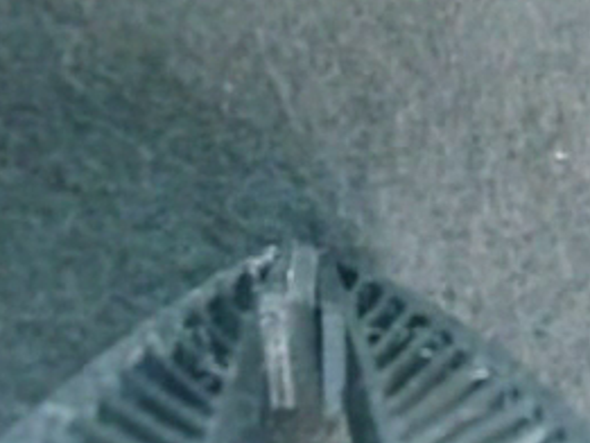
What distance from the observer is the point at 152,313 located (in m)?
0.123

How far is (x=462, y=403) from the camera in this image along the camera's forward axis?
0.102 m

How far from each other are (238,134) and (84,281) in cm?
2.5

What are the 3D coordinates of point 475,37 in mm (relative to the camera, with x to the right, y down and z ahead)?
(20, -20, 109)

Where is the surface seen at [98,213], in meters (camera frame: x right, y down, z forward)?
(-0.022, -0.001, 0.120)

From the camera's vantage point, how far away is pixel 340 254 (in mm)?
121

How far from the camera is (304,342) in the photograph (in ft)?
0.395

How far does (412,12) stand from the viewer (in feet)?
0.357

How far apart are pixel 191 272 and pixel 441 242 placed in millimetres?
30

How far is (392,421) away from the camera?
10.0 cm

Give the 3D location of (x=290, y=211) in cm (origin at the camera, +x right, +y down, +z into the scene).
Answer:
(-0.1, -0.1, 12.0)

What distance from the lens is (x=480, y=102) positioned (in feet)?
0.364

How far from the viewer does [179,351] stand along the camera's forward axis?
0.110m

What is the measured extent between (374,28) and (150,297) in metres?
0.041

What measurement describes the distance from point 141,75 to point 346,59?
0.077ft

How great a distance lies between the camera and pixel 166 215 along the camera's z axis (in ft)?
0.394
